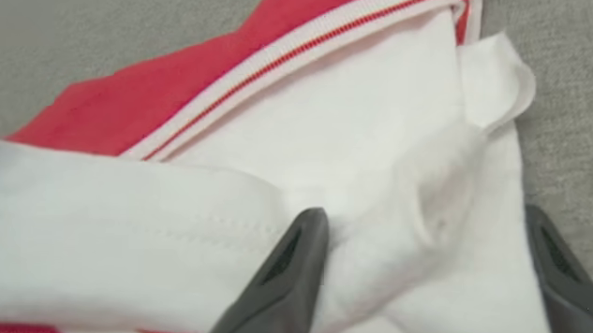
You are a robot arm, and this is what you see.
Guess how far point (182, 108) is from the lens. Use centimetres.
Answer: 15.2
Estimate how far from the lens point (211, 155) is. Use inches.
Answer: 5.5
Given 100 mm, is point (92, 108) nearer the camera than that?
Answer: nope
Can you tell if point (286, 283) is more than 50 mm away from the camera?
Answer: yep
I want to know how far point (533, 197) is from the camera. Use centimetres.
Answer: 9.3
